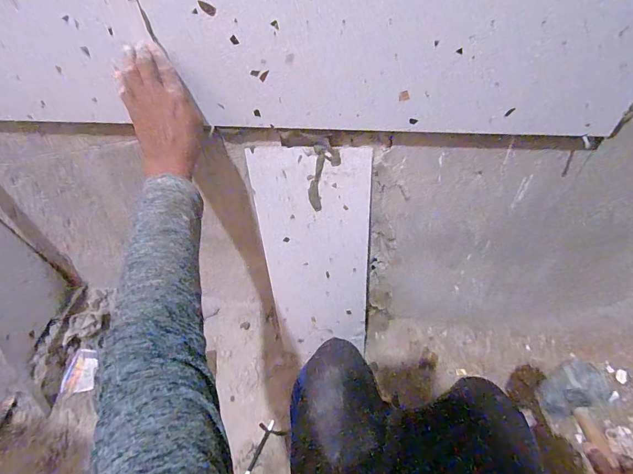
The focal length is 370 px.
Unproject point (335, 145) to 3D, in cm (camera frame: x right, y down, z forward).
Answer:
(3.0, -14.5, 57.8)

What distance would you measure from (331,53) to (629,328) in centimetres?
93.5

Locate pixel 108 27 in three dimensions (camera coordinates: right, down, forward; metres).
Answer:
(-0.263, -0.266, 0.464)

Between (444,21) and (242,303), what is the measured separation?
2.870ft

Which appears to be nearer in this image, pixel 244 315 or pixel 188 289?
pixel 188 289

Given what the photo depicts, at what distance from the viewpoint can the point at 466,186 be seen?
63.0cm

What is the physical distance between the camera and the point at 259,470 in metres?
0.824

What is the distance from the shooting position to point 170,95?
1.489ft

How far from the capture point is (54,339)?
1.059 meters

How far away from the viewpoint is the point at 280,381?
964 mm

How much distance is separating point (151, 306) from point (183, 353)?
5.3 centimetres

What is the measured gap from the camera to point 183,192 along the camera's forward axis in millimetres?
430

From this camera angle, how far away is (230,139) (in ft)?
1.944

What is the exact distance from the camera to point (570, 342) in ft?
3.070

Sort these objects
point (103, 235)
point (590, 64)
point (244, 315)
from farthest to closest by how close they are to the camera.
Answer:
point (244, 315) > point (103, 235) > point (590, 64)

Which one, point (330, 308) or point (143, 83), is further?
point (330, 308)

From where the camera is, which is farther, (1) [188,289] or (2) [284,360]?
(2) [284,360]

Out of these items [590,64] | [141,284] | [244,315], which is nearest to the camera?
[141,284]

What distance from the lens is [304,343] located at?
37.73 inches

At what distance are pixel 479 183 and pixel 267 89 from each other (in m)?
0.381

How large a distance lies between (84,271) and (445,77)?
39.80 inches

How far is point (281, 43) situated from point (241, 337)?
80.5 centimetres

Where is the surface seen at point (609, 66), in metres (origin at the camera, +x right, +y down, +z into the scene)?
(0.344, -0.200, 0.429)
